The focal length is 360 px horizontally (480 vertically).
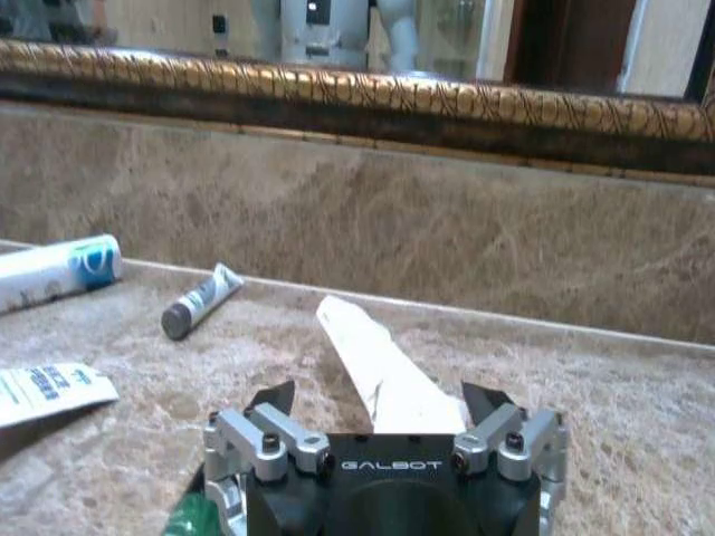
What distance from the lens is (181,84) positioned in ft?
1.23

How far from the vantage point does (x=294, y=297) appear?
403mm

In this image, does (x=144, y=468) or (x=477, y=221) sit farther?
(x=477, y=221)

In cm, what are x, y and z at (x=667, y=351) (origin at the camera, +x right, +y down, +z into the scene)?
(31.2, 5.9, 37.5)

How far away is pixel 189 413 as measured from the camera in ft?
0.81

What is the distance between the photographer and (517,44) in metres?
1.37

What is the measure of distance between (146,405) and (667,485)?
0.35 m

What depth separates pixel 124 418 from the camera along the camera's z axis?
0.789 feet

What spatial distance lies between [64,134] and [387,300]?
39.2cm

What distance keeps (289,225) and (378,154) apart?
114 millimetres

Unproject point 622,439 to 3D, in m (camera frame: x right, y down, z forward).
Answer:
(0.189, 0.090, 0.266)

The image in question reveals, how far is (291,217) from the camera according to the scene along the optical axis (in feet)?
1.33

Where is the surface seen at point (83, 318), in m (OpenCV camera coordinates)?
(-0.254, 0.030, 0.331)

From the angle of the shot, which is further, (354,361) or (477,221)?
(477,221)

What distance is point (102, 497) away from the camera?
0.19 metres

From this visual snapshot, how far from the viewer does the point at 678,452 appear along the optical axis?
0.848 ft

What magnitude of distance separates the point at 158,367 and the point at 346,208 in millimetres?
212

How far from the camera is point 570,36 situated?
3.991 feet

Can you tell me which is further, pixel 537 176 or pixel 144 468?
pixel 537 176

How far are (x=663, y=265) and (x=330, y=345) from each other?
0.34m

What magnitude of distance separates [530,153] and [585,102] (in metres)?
0.06
